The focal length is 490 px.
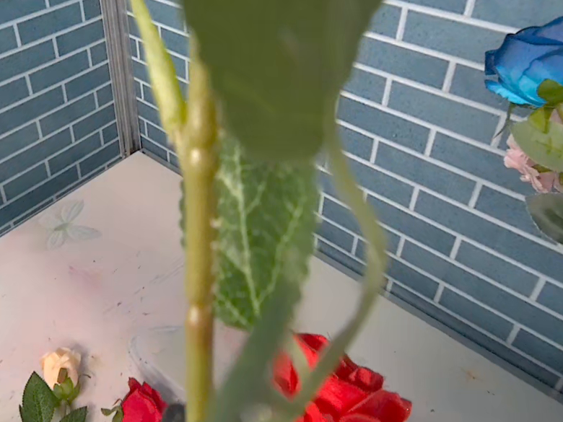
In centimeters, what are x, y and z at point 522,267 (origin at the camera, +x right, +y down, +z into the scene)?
(27.1, 5.6, 64.2)

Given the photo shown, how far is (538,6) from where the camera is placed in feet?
1.593

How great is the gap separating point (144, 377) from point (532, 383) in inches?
18.83

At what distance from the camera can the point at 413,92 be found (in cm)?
59.7

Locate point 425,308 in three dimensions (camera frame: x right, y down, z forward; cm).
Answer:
(19.3, 12.3, 76.1)

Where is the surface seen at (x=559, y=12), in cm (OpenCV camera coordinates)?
(24.7, -17.3, 48.1)

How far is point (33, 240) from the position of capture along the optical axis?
2.462ft

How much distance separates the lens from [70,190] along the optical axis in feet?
3.002

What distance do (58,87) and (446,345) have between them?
704 millimetres

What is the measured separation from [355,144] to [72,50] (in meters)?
0.501

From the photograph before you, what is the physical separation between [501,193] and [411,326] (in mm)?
216

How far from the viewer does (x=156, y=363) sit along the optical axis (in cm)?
63.0

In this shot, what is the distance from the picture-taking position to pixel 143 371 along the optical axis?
622 millimetres

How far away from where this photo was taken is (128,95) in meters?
0.908

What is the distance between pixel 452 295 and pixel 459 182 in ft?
0.544

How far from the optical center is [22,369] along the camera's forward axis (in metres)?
0.600

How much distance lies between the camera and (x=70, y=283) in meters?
0.702
